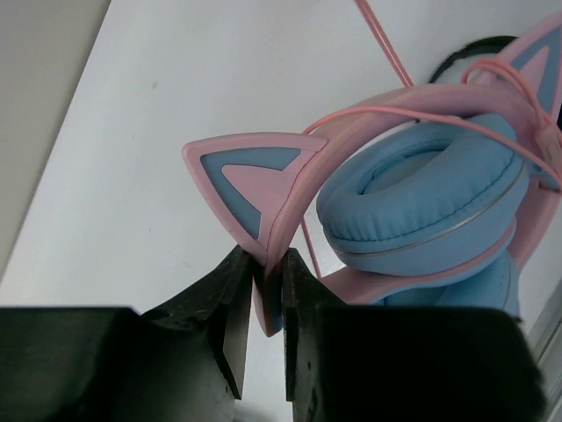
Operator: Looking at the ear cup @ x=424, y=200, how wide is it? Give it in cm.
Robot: Just about 8.4 cm.
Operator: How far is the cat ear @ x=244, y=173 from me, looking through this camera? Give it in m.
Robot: About 0.131 m.
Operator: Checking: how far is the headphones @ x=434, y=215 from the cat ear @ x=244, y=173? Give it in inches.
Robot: Roughly 3.0 in.
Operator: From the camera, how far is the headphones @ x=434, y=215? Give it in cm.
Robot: Somewhere near 13.5 cm.
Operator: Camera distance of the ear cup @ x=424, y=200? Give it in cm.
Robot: It's about 13.6 cm away.
